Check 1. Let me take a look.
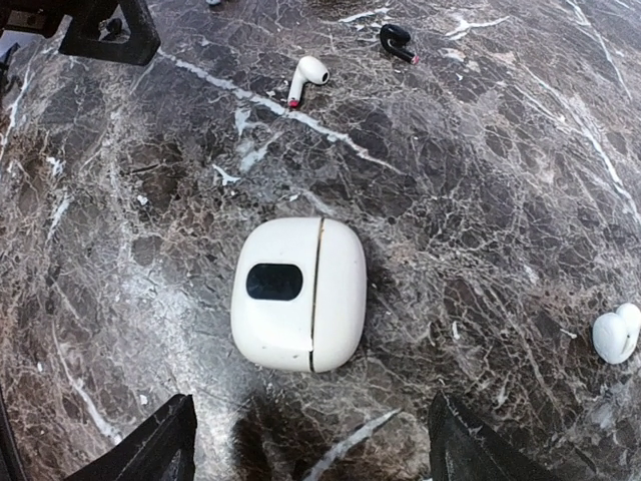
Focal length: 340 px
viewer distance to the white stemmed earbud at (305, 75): 6.6 in.
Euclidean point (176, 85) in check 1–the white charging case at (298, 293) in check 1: 6.6 in.
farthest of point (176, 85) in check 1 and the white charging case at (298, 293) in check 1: Point (176, 85) in check 1.
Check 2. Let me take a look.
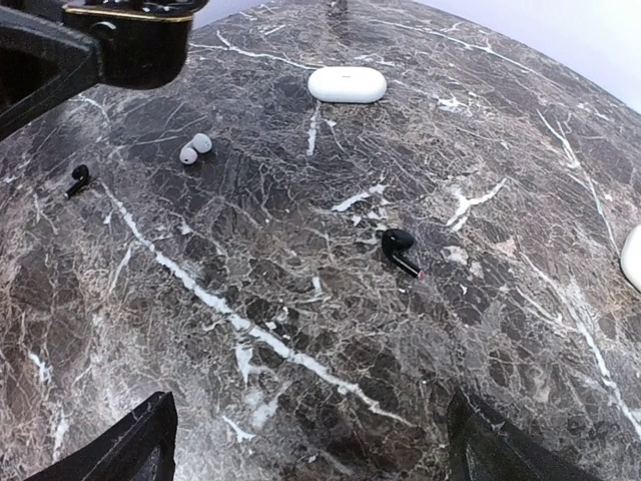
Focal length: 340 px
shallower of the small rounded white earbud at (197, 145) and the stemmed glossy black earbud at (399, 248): The stemmed glossy black earbud.
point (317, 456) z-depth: 5.3 in.
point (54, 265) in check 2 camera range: 8.1 in.
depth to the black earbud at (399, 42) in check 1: 6.9 in.
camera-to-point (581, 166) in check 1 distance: 5.2 in.
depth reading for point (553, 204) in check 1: 5.0 in.
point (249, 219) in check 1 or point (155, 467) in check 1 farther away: Point (249, 219) in check 1.
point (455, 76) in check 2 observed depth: 11.8 in.
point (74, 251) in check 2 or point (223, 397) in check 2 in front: Point (223, 397) in check 2.
